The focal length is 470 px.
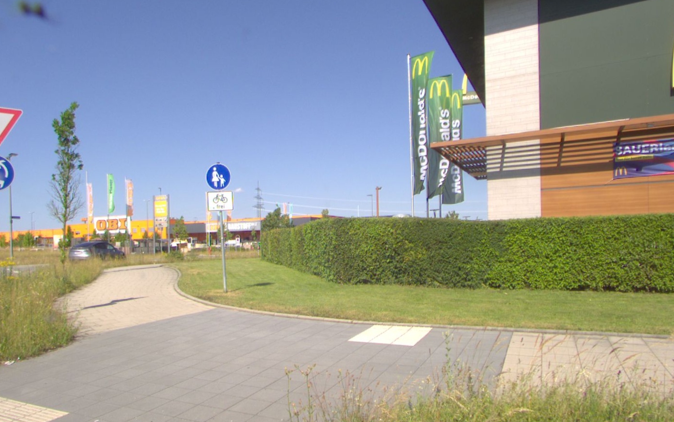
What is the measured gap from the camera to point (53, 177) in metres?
17.2

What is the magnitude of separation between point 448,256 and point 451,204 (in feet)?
67.1

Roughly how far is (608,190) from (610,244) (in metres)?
6.24

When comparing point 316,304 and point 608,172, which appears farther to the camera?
point 608,172

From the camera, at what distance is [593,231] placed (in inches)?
382

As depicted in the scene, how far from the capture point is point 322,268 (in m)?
13.7

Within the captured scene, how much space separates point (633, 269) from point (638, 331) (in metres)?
3.76

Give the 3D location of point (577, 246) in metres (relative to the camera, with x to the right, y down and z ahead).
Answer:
(4.70, 0.70, 9.87)

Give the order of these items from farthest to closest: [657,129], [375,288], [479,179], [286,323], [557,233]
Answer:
1. [479,179]
2. [657,129]
3. [375,288]
4. [557,233]
5. [286,323]

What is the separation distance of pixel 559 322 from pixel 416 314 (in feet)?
6.63

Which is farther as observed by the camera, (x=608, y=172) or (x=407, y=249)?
(x=608, y=172)

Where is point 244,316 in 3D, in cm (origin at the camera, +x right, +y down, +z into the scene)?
(-164, 179, 815)

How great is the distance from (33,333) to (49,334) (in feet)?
1.11

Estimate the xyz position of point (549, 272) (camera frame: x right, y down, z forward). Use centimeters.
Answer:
(429, 123, 1008)

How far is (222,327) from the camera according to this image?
7.28 m

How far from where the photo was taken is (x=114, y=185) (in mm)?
53555

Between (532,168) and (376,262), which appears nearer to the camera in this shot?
(376,262)

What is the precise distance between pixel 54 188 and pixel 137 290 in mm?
7931

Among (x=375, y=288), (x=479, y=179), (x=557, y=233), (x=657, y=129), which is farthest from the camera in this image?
(x=479, y=179)

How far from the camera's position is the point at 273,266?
66.6 ft

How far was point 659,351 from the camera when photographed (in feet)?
18.0

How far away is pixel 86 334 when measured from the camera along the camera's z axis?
6.79 meters

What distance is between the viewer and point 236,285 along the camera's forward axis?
489 inches
